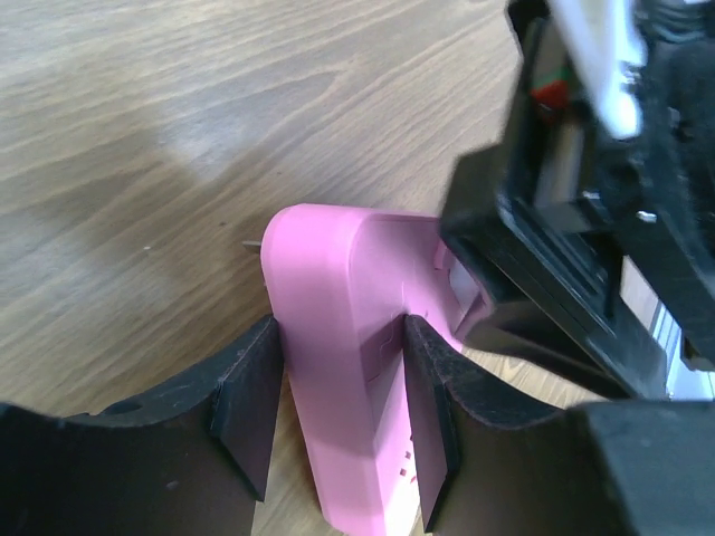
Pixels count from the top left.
Q: Depth-wise, which is further back, the spot at pixel 639,343 or the spot at pixel 413,319?
A: the spot at pixel 413,319
Q: Give me the depth of the spot at pixel 577,72. Measure in inches.
A: ~3.2 inches
Q: Determine the distance from the spot at pixel 413,319 to the spot at pixel 639,343. Measure in inches.
A: ~2.3 inches
